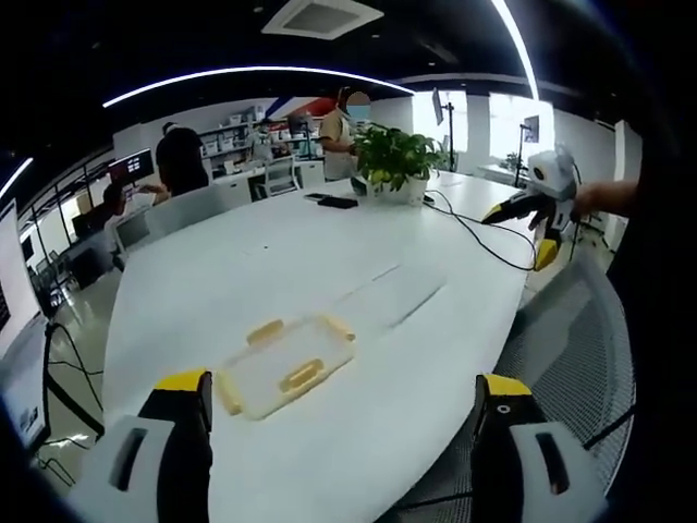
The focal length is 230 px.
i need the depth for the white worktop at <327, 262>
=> It's roughly 20.4 in from the lens.
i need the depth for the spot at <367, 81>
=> It's roughly 183.5 in from the lens.
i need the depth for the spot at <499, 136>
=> It's roughly 146.5 in from the lens.
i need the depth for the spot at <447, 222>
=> It's roughly 27.6 in from the lens.
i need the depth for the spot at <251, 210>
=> It's roughly 37.8 in from the lens.
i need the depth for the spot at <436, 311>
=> It's roughly 14.3 in from the lens.
